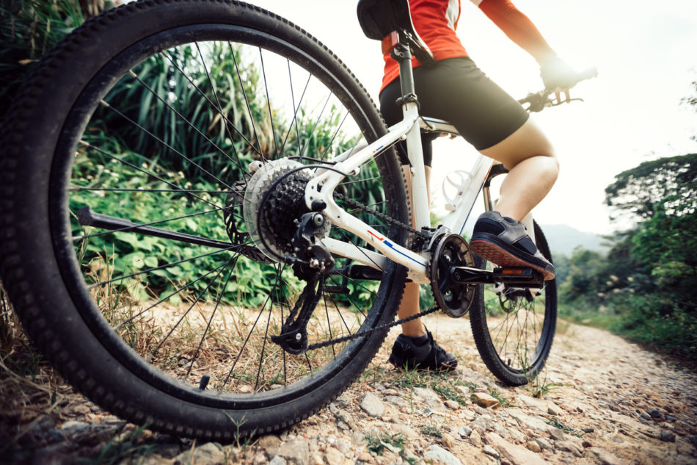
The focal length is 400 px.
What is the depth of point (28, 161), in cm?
65.0
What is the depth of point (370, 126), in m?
1.120
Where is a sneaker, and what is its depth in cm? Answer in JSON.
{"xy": [508, 244], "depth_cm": 109.8}
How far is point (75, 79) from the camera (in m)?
0.689
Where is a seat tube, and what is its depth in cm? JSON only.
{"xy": [412, 137], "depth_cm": 118.6}
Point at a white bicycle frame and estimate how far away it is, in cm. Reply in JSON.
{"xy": [417, 196], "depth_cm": 121.2}
